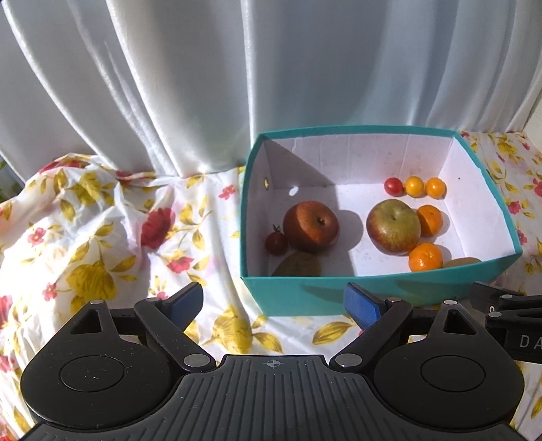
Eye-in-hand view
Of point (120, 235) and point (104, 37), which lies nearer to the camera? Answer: point (104, 37)
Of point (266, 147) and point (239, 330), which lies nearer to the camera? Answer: point (239, 330)
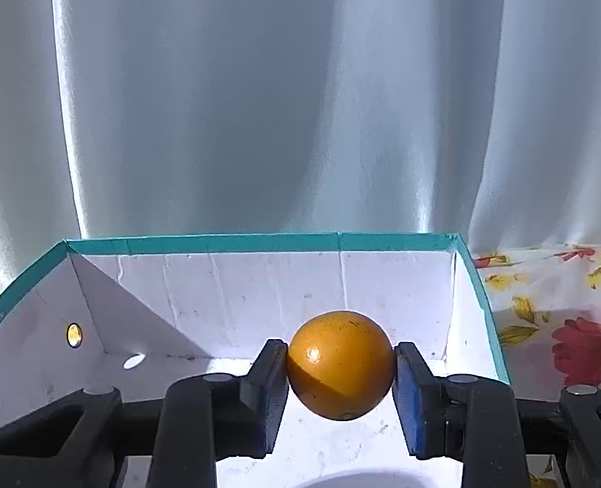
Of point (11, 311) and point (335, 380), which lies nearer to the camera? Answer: point (335, 380)
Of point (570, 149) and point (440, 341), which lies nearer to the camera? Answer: point (440, 341)
